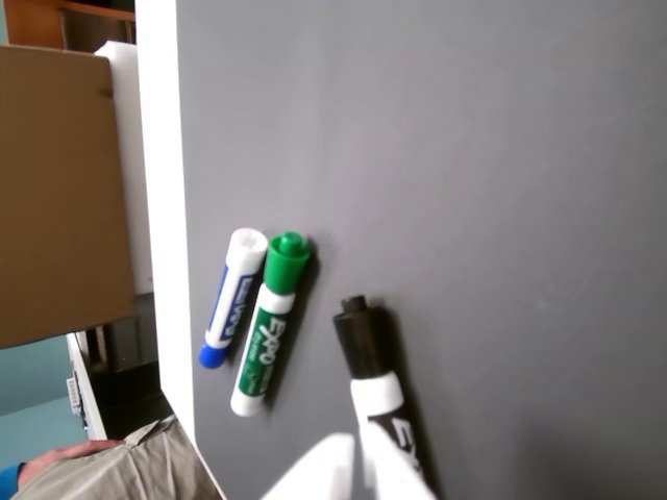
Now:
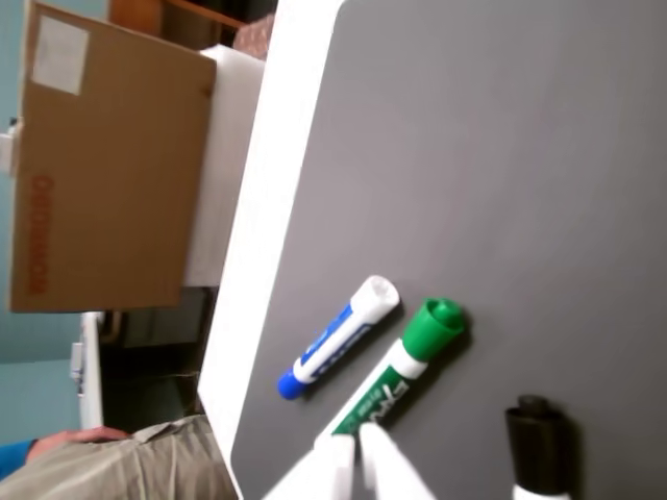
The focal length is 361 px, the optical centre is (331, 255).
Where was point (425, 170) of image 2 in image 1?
[258, 112]
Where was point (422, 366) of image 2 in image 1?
[288, 299]
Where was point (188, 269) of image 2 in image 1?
[136, 276]
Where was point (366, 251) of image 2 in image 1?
[238, 208]
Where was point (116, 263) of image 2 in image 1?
[58, 286]
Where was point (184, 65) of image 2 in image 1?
[79, 69]
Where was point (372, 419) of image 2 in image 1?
[265, 361]
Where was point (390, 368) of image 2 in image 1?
[260, 309]
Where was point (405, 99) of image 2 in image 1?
[230, 46]
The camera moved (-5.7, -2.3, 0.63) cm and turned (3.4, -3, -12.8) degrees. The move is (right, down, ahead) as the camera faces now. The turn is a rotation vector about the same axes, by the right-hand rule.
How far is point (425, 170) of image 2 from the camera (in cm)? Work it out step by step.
Match in image 1: (258, 112)
Lens distortion: small
Without the rotation = (258, 112) rotated by (-3.4, 3, 12.8) degrees = (309, 127)
Disparity in x = 309 - 425 = -116 px
Pixels from centre = 309 - 331 = -22 px
Depth = (focal length * move right - pixels from centre * move ahead) / disparity = (361 * (-5.7) - (-22) * 0.63) / (-116) = (-2057.7 - (-13.86)) / (-116) = -2043.84 / (-116) = 17.6 cm
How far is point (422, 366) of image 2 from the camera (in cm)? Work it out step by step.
Match in image 1: (288, 299)
Lens distortion: small
Without the rotation = (288, 299) rotated by (-3.4, 3, 12.8) degrees = (296, 312)
Disparity in x = 296 - 422 = -126 px
Pixels from centre = 296 - 331 = -35 px
Depth = (focal length * move right - pixels from centre * move ahead) / disparity = (361 * (-5.7) - (-35) * 0.63) / (-126) = (-2057.7 - (-22.05)) / (-126) = -2035.65 / (-126) = 16.2 cm
